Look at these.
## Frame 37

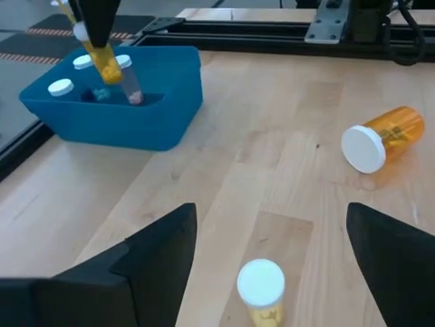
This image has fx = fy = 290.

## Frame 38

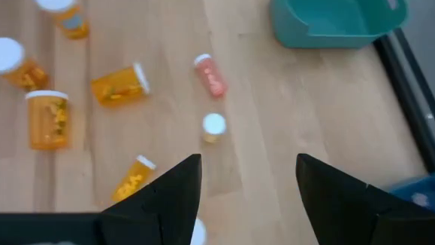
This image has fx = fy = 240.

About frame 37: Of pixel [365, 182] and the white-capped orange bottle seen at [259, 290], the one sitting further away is pixel [365, 182].
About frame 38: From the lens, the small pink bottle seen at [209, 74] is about 37.7 cm away.
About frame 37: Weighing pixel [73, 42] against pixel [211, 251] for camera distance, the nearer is pixel [211, 251].
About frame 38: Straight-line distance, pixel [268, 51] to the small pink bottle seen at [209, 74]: 11.2 cm.
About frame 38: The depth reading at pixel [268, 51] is 40.6 cm.
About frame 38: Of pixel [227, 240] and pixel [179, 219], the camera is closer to pixel [179, 219].
